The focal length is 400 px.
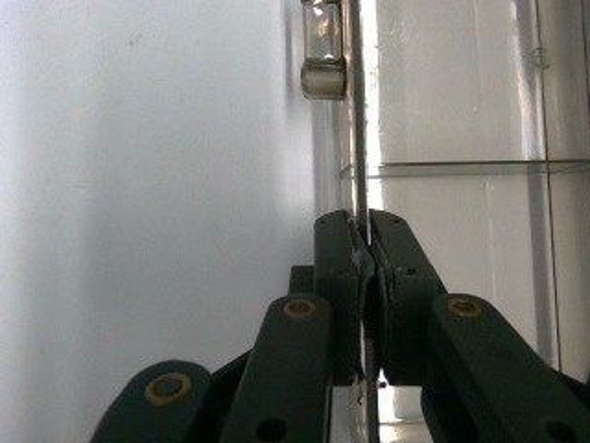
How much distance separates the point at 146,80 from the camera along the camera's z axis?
0.382 ft

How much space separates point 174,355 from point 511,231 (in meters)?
0.108

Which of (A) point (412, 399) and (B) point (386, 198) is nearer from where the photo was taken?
(A) point (412, 399)

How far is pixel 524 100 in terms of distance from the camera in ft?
0.405

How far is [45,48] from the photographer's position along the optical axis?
115mm

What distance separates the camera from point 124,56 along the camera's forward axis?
4.58 inches

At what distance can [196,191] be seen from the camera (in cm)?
11.6

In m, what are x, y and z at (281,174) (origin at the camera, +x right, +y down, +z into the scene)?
(-0.004, -0.014, 0.118)

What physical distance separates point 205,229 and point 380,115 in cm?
6.2

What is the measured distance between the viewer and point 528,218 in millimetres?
122

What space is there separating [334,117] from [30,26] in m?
0.088

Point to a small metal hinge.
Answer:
[321, 56]

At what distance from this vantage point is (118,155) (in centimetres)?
11.5

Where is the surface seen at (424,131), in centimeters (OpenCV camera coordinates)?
(4.0, -2.8, 12.1)

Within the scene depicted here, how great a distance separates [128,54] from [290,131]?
5.0cm

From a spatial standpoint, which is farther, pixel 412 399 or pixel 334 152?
pixel 334 152

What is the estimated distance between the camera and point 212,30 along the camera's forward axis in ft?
0.387
